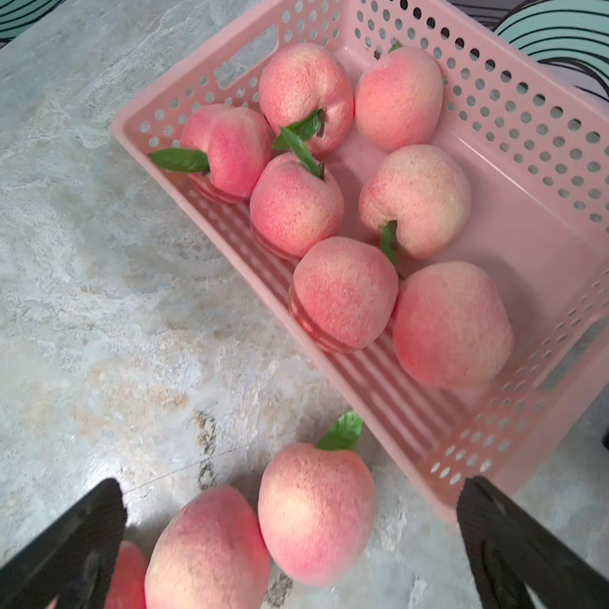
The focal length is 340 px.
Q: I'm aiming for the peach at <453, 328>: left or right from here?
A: right
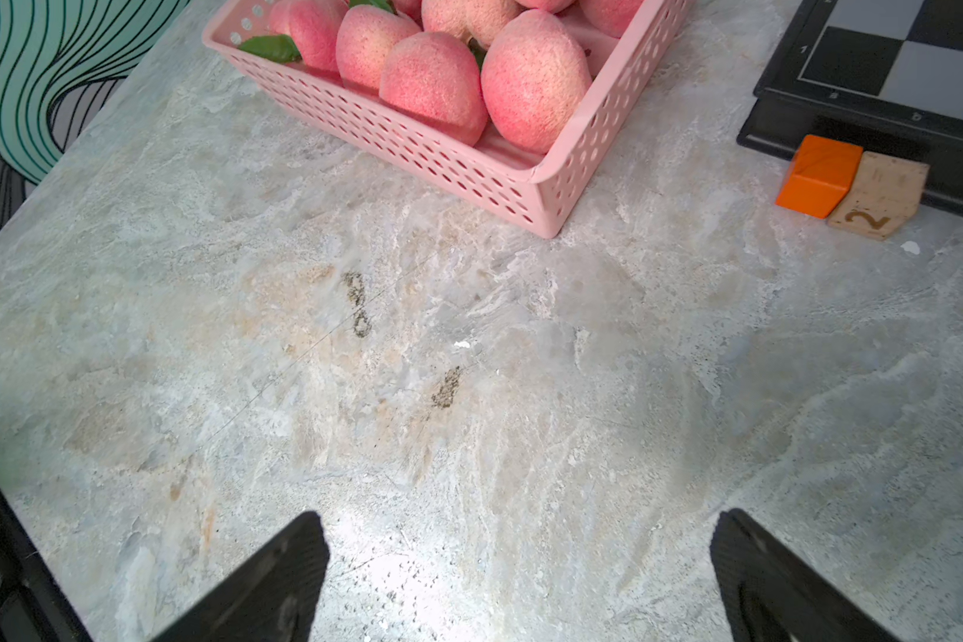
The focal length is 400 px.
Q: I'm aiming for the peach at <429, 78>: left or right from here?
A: left
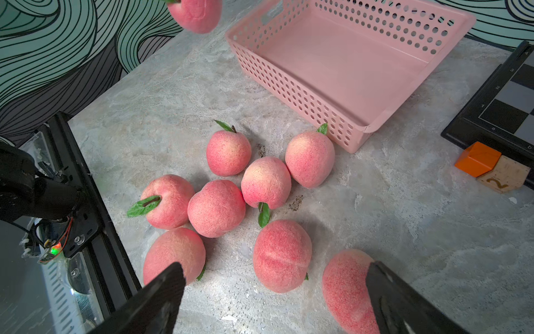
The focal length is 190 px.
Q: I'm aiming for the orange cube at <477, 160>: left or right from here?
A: right
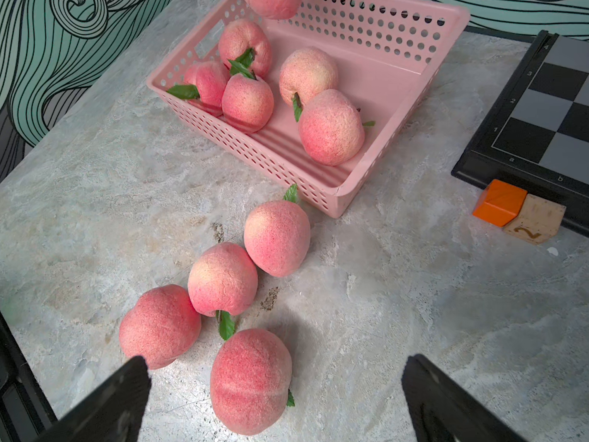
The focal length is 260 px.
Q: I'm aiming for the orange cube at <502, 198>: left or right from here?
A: right
